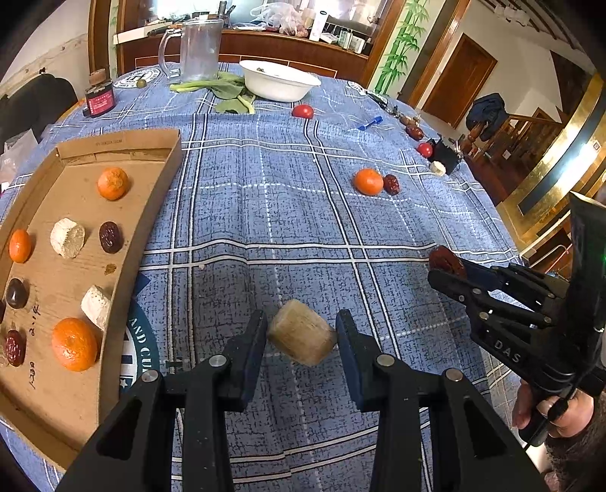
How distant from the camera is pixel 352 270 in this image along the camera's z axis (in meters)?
0.196

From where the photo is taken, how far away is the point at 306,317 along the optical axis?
0.357ft

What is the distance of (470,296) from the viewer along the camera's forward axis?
0.130 metres

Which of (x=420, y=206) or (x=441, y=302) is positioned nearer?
(x=441, y=302)

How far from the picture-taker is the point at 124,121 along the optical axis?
23.6cm

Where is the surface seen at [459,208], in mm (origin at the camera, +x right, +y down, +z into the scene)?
(244, -72, 295)

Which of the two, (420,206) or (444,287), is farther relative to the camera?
(420,206)

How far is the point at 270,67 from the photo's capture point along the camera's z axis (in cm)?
34.7

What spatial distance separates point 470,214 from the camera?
0.292m

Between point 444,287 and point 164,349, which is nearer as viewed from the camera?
point 164,349

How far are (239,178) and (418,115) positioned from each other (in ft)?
1.993

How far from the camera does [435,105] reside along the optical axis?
3.291 meters

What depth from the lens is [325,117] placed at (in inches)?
13.45

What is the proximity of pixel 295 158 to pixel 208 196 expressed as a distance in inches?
4.60

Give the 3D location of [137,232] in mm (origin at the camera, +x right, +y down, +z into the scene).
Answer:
(-113, -16, 131)

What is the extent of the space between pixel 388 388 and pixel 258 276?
0.128m

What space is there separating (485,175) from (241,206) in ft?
10.270

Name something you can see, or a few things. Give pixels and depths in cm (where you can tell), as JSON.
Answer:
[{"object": "pale beige chunk", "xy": [302, 338], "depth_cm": 10.5}, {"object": "white bowl", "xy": [280, 81], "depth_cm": 29.0}, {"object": "biggest orange", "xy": [74, 343]}, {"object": "counter", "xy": [265, 212], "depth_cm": 20.6}, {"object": "clear jug", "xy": [199, 49]}, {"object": "cardboard tray", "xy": [125, 273], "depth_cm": 11.7}]
